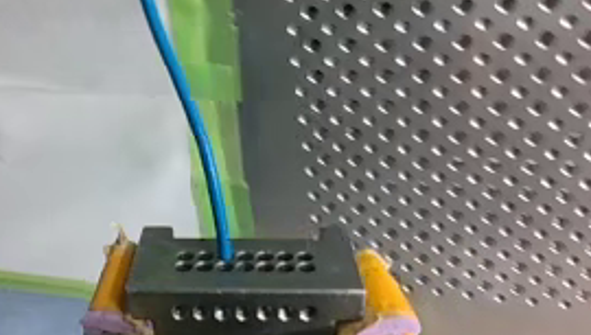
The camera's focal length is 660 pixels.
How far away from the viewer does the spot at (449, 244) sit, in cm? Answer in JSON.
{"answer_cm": 44}
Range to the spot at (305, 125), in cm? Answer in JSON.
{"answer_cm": 41}
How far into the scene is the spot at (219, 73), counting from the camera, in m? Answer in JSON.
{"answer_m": 0.41}
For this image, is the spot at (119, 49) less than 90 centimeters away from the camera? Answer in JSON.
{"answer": true}
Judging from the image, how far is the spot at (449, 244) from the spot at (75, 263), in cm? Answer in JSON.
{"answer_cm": 32}
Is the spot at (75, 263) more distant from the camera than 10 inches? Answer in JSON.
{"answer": true}
